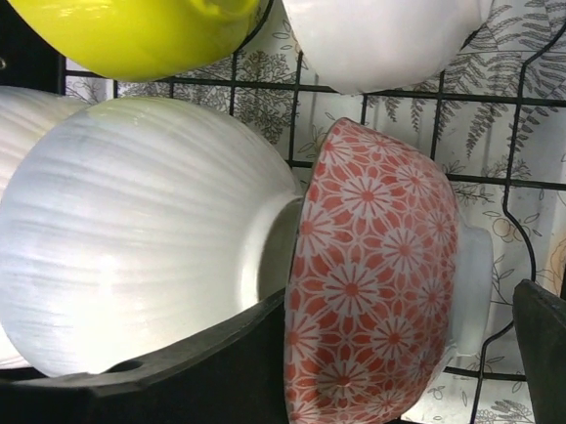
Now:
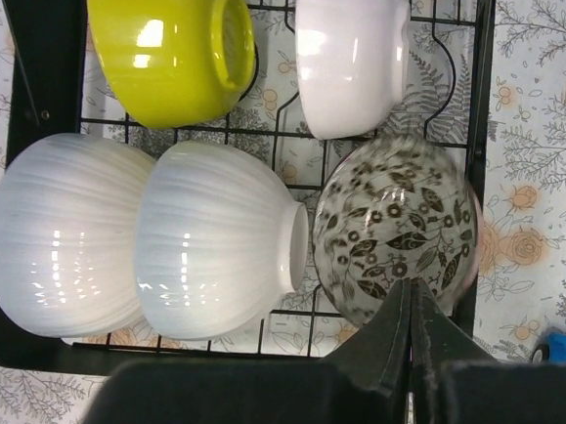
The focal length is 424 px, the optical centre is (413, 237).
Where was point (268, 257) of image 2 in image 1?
[236, 290]
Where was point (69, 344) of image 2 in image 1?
hidden
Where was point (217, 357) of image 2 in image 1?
hidden
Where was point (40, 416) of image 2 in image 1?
hidden
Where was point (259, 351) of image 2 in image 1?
hidden
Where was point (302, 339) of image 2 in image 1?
hidden
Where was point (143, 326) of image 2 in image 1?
hidden
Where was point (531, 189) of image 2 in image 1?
out of view
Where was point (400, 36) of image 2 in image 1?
out of view
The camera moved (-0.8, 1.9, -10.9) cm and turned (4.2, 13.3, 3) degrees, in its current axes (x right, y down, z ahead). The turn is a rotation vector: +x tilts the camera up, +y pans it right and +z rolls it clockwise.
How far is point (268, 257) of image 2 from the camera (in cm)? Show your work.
In image 1: (236, 290)
Lens distortion: small
With the camera's turn undone = (236, 290) rotated by (-4.2, -13.3, -3) degrees = (106, 345)
Shift in x = 106 − 268 = -162 px
Pixels from centre = 106 − 413 = -307 px
Depth = (focal length × move right − pixels from centre × move ahead) / shift = (424 × (-0.8) − (-307) × (-10.9)) / (-162) = (-339.2 − 3346.3) / (-162) = -3685.5 / (-162) = 22.8 cm
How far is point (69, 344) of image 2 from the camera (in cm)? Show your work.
In image 1: hidden, so can't triangulate
Depth ≈ 30.1 cm
